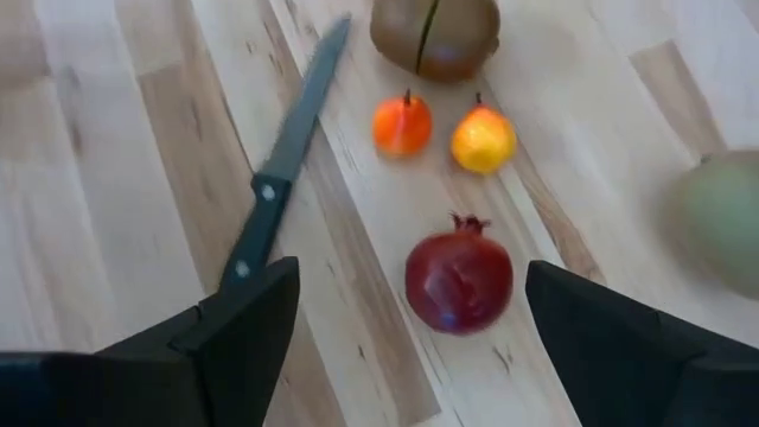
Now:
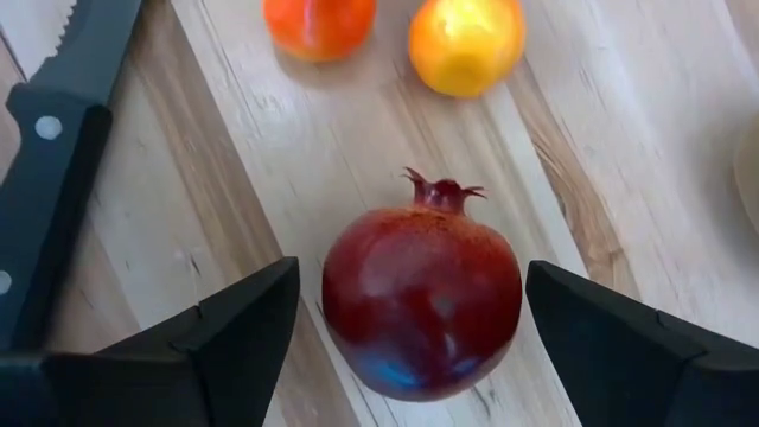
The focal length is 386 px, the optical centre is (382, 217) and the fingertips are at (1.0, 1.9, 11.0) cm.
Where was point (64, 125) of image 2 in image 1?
[275, 192]
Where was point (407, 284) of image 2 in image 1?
[449, 267]
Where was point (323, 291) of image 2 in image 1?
[405, 275]
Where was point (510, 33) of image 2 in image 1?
[505, 139]
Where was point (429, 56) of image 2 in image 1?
[461, 151]
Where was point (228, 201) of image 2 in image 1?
[350, 232]
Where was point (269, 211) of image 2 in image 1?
[372, 238]
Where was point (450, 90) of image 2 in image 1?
[474, 169]
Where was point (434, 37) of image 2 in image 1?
[464, 141]
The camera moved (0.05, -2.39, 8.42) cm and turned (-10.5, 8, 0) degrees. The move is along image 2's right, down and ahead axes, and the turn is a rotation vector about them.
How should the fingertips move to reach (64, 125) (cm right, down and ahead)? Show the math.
Same point in image 1: (275, 192)
Lens distortion: small
Corrected for the turn = (275, 192) rotated by (10.5, -8, 0) degrees = (210, 116)
Shift in x = 210 - 64 = 146 px
Pixels from centre = 210 - 382 = -172 px
Depth = (focal length · move right - pixels from centre · move ahead) / shift = (386 · 0.05 - (-172) · 8.42) / 146 = (19.3 - (-1448.24)) / 146 = 1467.54 / 146 = 10.1 cm
Right of the camera = (x - centre x) · depth / focal length = (64 - 382) · 10.1 / 386 = -8.3 cm
Down from the camera = (y - centre y) · depth / focal length = (125 - 217) · 10.1 / 386 = -2.4 cm
Offset = (right, down, depth) - fingertips = (-8.3, -2.4, 10.1) - (1.0, 1.9, 11.0) = (-9.3, -4.3, -0.9) cm
Is that point where the fingertips would close? no
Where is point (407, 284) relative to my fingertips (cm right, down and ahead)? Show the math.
Same point in image 1: (449, 267)
Lens distortion: small
Corrected for the turn = (449, 267) rotated by (10.5, -8, 0) degrees = (394, 196)
Shift in y = 196 - 284 = -88 px
Pixels from centre = 196 - 217 = -21 px
Depth = (focal length · move down - pixels from centre · move ahead) / shift = (386 · (-2.39) - (-21) · 8.42) / (-88) = (-922.54 - (-176.82)) / (-88) = -745.72 / (-88) = 8.5 cm
Right of the camera = (x - centre x) · depth / focal length = (407 - 382) · 8.5 / 386 = 0.6 cm
Down from the camera = (y - centre y) · depth / focal length = (284 - 217) · 8.5 / 386 = 1.5 cm
Offset = (right, down, depth) - fingertips = (0.6, 1.5, 8.5) - (1.0, 1.9, 11.0) = (-0.4, -0.4, -2.5) cm
Is that point where the fingertips would close? maybe
